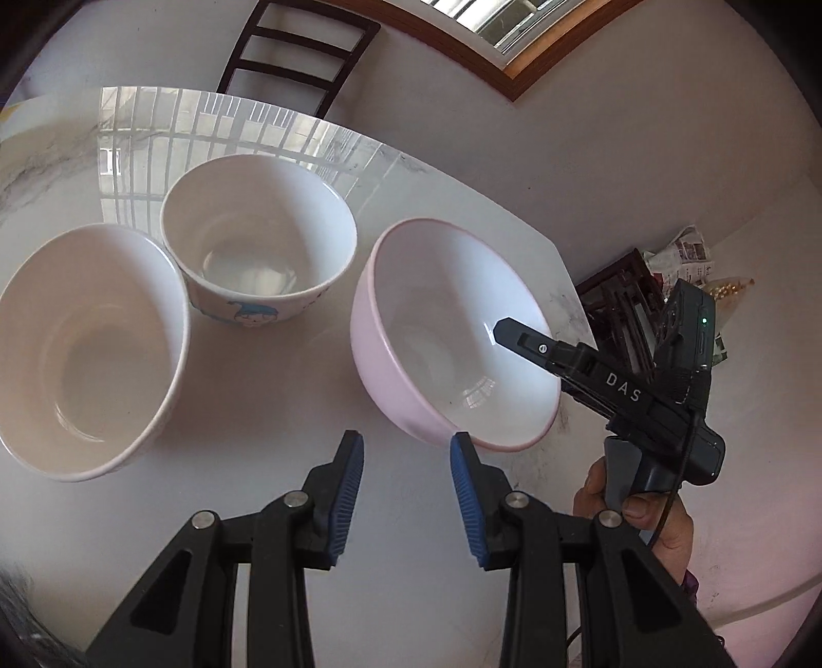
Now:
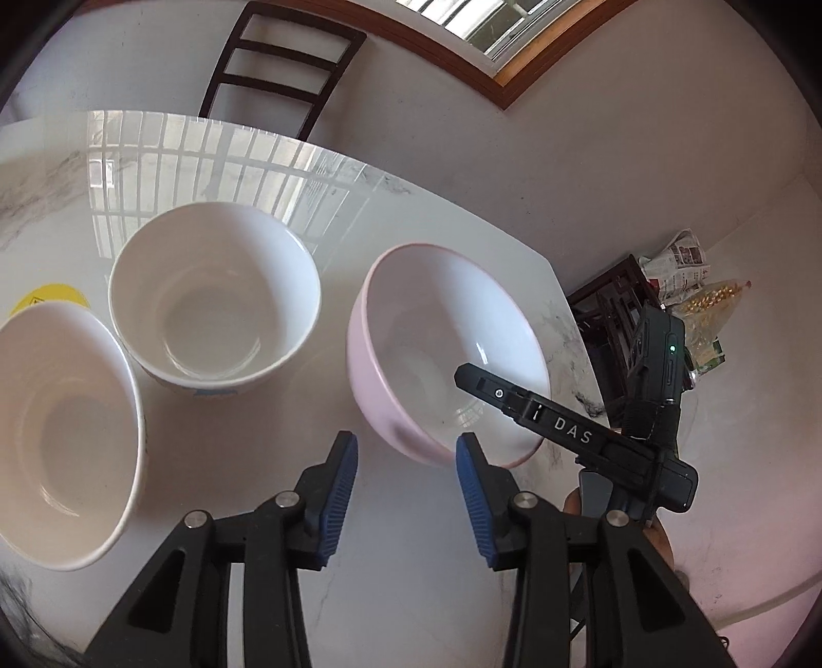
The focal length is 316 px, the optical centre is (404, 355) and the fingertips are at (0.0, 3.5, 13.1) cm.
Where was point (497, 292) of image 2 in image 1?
[504, 269]
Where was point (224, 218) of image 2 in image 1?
[261, 170]
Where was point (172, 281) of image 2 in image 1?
[206, 228]
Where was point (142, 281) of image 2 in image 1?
[180, 223]
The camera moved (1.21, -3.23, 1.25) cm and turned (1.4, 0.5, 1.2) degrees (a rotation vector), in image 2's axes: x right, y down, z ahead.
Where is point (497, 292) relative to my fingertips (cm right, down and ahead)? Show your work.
Match in image 1: (504, 269)
Lens distortion: too large to triangulate
Estimated depth: about 21.8 cm
Right of the camera: about 6.6 cm
Down from the camera: about -4.6 cm
Offset = (right, down, depth) - fingertips = (6.6, -4.6, 21.8) - (0.0, 3.5, 13.1) = (6.6, -8.1, 8.7) cm
Between the fingers? no
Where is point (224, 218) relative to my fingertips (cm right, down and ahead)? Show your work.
Match in image 1: (261, 170)
Lens distortion: too large to triangulate
Estimated depth: about 15.7 cm
Right of the camera: about -11.0 cm
Down from the camera: about -8.3 cm
Offset = (right, down, depth) - fingertips = (-11.0, -8.3, 15.7) - (0.0, 3.5, 13.1) = (-11.0, -11.8, 2.6) cm
Between the fingers? no
